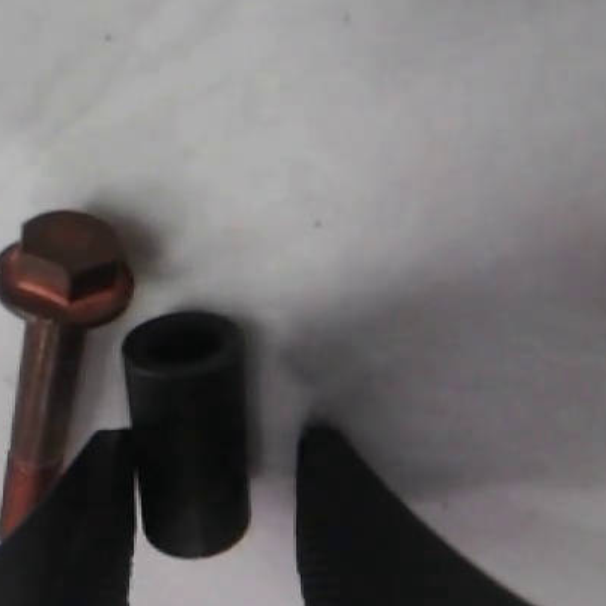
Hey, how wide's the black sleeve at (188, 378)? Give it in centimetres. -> Approximately 1.7 cm
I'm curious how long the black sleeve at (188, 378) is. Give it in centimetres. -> Approximately 3.8 cm
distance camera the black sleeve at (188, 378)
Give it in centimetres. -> Approximately 10.1 cm
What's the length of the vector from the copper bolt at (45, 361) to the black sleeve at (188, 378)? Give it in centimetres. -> Approximately 2.3 cm
